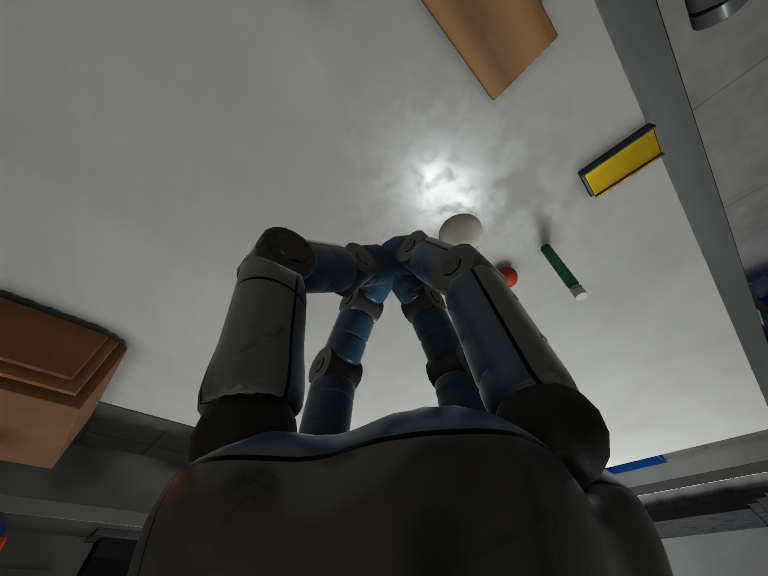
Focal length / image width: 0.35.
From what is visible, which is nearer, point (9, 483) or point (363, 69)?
point (363, 69)

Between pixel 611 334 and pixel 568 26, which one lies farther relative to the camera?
pixel 611 334

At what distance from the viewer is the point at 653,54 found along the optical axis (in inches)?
13.18

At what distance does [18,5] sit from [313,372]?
501mm

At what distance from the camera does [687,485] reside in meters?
1.72

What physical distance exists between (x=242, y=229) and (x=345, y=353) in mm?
433

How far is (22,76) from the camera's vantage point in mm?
331

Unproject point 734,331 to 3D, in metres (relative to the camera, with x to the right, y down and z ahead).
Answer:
(0.785, 0.097, 0.651)

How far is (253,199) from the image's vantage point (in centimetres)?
43.2

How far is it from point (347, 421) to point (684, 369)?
1041 millimetres

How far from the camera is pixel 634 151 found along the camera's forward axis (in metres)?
0.38

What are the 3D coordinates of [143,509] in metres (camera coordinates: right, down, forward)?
(-2.671, 2.460, 3.228)

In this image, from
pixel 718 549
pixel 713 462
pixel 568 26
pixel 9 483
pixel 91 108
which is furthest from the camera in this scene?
pixel 713 462

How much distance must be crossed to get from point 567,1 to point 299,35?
0.910ft

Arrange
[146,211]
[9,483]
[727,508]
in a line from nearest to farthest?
[146,211]
[727,508]
[9,483]

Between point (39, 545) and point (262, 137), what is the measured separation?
4.56m

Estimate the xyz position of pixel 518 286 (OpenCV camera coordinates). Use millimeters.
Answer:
(256, -3, 554)

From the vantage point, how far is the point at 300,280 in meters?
0.07

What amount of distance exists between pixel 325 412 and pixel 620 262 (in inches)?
24.32

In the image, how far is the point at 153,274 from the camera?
20.69 inches

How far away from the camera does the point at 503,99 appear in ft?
1.15

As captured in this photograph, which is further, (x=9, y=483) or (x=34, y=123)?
(x=9, y=483)

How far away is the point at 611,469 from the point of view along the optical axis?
3246 mm
